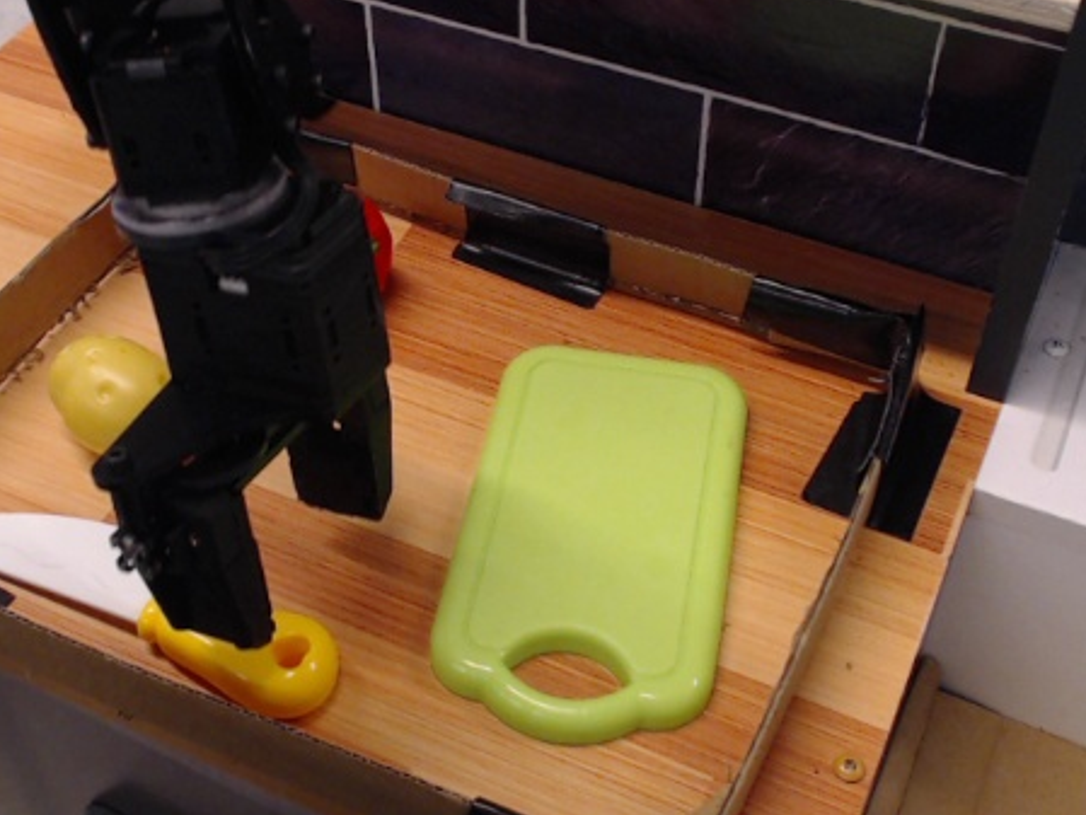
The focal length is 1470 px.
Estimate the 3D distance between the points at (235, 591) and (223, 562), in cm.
1.0
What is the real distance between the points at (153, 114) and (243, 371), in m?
0.062
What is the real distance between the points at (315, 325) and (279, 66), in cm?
5.7
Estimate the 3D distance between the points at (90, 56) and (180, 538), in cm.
10.8
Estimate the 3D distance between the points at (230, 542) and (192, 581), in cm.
2.6
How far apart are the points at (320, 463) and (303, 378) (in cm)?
7.9
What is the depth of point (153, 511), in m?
0.334
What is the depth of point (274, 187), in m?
0.326
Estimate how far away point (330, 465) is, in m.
0.402
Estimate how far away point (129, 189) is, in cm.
32.2
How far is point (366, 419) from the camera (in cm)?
38.6
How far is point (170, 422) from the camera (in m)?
0.332
